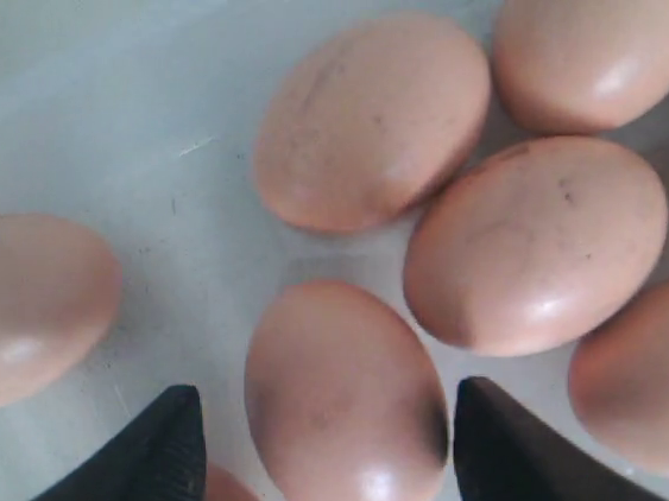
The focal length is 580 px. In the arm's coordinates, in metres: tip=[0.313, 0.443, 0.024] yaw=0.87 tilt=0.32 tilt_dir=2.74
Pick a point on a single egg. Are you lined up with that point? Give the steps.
Single egg: pixel (346, 410)
Spot straight below the gripper: (327, 425)
Gap right in the picture ≈ 0.004 m
Gap up in the picture ≈ 0.007 m
Picture right, in the arm's axes = (cos(yaw), sin(yaw)) = (cos(0.87), sin(0.87)) = (0.645, 0.764)
Picture up, in the arm's axes = (-sin(yaw), cos(yaw)) = (-0.764, 0.645)
Move = gap right × picture right + gap up × picture up = 0.004 × (0.645, 0.764) + 0.007 × (-0.764, 0.645) = (-0.003, 0.008) m
Target = tip + move = (0.313, 0.443) + (-0.003, 0.008) = (0.310, 0.451) m
Length of the move = √((-0.003)² + 0.008²) = 0.009 m
Lined up (within 0.02 m)? 0.009 < 0.02, so yes
